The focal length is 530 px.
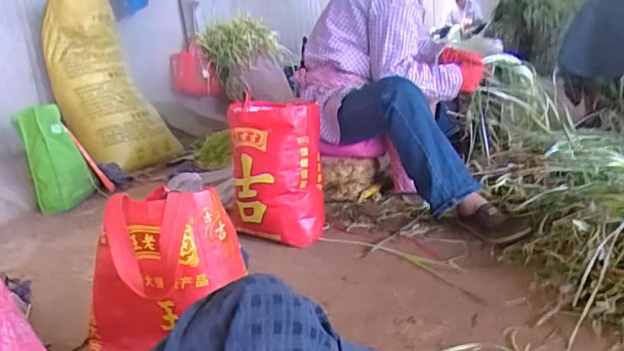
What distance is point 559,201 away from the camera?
1.244m

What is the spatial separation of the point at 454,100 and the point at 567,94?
66.4 centimetres

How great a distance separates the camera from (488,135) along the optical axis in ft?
6.021

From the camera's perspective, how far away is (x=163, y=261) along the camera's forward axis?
2.221 ft

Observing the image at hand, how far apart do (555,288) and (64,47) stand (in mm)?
2057

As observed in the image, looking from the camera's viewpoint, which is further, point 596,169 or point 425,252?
point 596,169

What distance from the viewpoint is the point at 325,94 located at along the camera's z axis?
62.62 inches

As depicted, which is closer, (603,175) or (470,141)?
(603,175)

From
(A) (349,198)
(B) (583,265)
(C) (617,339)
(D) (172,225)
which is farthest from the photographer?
(A) (349,198)

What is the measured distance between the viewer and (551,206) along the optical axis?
1.274 metres

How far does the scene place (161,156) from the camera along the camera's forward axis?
97.10 inches

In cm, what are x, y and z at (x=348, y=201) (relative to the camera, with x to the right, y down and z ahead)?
(12.0, 8.7, 175.1)

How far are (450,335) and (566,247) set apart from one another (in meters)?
0.364

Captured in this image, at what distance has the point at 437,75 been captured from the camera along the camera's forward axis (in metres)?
1.651

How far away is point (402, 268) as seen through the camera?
1283 millimetres

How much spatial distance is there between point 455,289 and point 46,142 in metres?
1.571

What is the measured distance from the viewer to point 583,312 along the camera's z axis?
96.5cm

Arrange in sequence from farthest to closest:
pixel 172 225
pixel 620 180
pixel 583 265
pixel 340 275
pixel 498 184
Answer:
pixel 498 184 → pixel 620 180 → pixel 340 275 → pixel 583 265 → pixel 172 225

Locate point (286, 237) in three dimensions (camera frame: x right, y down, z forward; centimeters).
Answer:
(-7.2, 17.4, 146.4)

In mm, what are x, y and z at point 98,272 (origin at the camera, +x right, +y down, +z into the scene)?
(-306, 139, 755)

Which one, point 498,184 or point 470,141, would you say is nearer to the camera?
point 498,184

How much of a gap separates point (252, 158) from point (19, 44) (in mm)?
1565

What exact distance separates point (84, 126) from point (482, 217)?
1.762 metres
